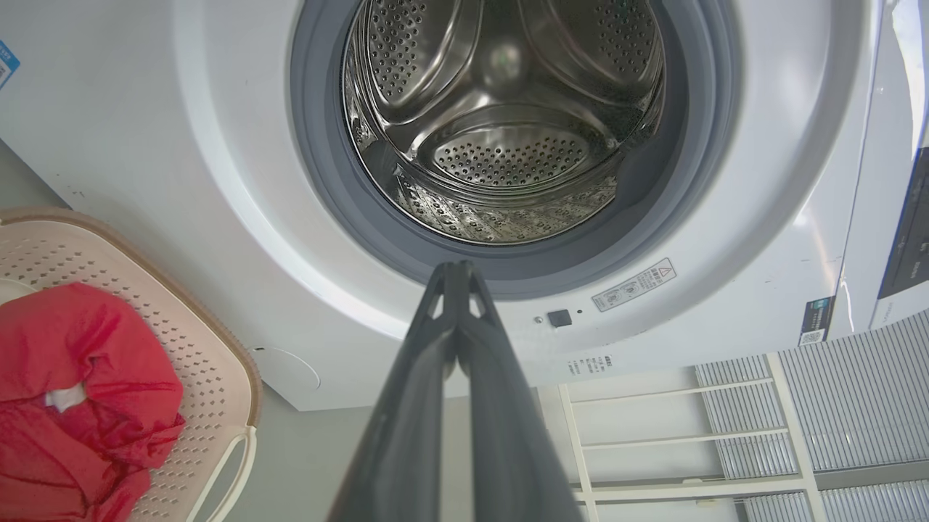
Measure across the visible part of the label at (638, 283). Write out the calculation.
True size ≈ 8.0 cm
Endpoints: (597, 306), (672, 266)
Apparent size = √((672 − 597)² + (306 − 266)²) = 85 px
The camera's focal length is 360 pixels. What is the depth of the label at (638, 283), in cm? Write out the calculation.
Distance from the camera = focal length × true size ÷ apparent size = 360 × 8.0 ÷ 85 = 33.9 cm
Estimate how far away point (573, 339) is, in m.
0.397
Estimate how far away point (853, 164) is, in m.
0.244
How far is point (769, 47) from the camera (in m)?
0.223
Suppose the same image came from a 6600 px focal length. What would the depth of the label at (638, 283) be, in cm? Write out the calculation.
Distance from the camera = focal length × true size ÷ apparent size = 6600 × 8.0 ÷ 85 = 621.2 cm
